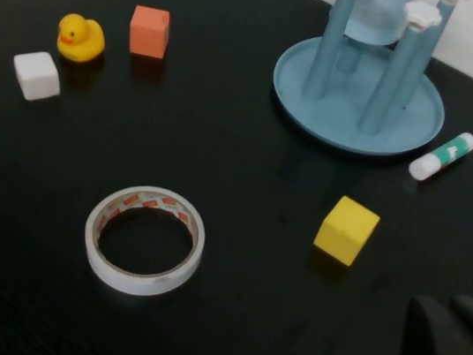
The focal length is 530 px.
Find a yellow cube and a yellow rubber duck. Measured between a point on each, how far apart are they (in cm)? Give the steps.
Yellow cube: pixel (348, 226), depth ≈ 41.1 cm
Yellow rubber duck: pixel (80, 42), depth ≈ 51.3 cm
Gap across the image ≈ 28.7 cm
Depth gap = 51.3 - 41.1 = 10.2 cm
Straight-line distance = √(gap across the image² + depth gap²) = √(28.7² + 10.2²) = 30.5 cm
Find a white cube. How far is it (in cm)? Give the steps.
Position in the image: (35, 69)
Edges: (33, 53), (42, 98)
Apparent span = √((42 - 33)² + (98 - 53)²) = 46 px
Actual span ≈ 4.1 cm
Depth = focal length × actual span / apparent span = 530 × 4.1 / 46 = 47.2 cm
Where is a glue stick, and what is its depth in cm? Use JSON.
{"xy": [425, 166], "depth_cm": 49.3}
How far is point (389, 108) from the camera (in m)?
0.51
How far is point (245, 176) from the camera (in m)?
0.47
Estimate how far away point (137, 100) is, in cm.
50.8
